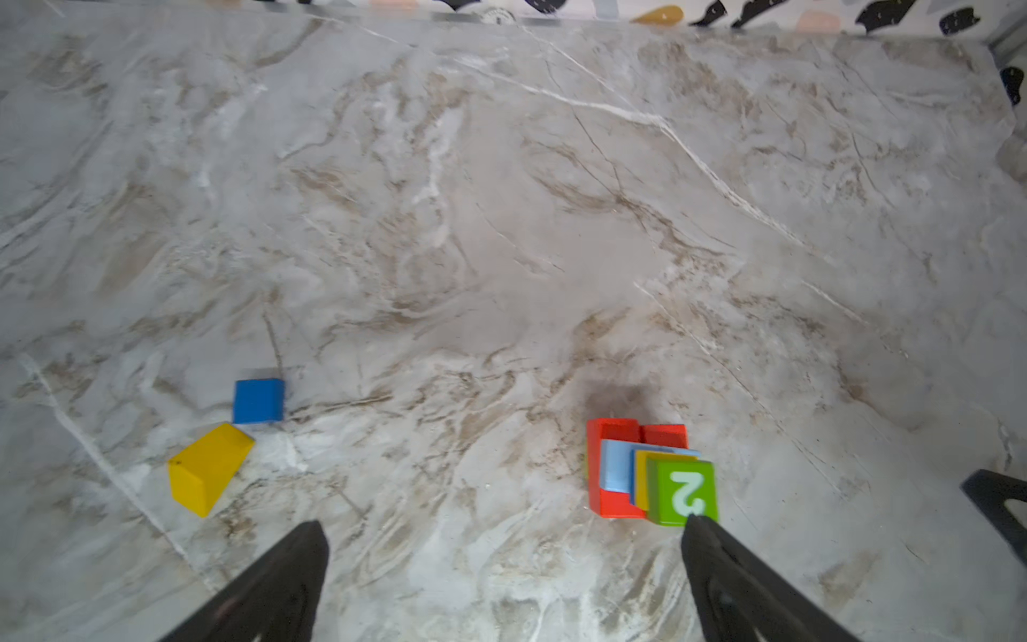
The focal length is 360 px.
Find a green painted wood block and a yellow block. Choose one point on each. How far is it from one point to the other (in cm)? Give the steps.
Green painted wood block: at (682, 489), depth ≈ 18.4 cm
Yellow block: at (201, 469), depth ≈ 24.7 cm
Offset in the image plane ≈ 29.8 cm
Depth offset = 24.7 − 18.4 = 6.3 cm
Total distance = √(offset in the image plane² + depth offset²) = √(29.8² + 6.3²) = 30.5 cm
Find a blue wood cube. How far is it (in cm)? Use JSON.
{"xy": [258, 406], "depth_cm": 26.8}
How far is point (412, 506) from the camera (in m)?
0.272
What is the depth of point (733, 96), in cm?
38.5
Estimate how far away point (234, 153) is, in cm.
33.4
